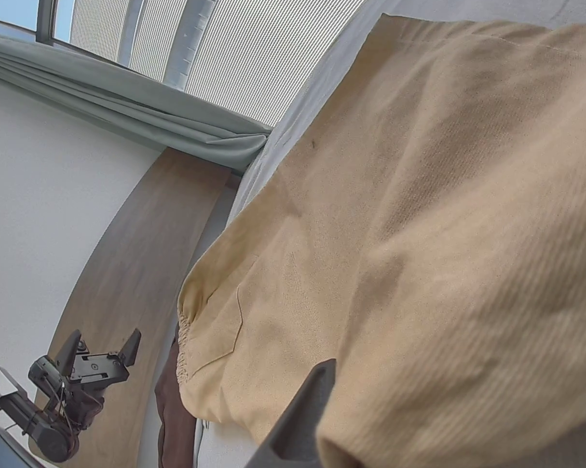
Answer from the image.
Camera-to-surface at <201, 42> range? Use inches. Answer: approximately 37.9 in
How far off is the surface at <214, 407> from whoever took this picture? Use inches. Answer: approximately 9.8 in
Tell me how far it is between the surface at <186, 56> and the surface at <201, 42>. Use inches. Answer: approximately 4.2 in
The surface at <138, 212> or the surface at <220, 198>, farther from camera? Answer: the surface at <220, 198>
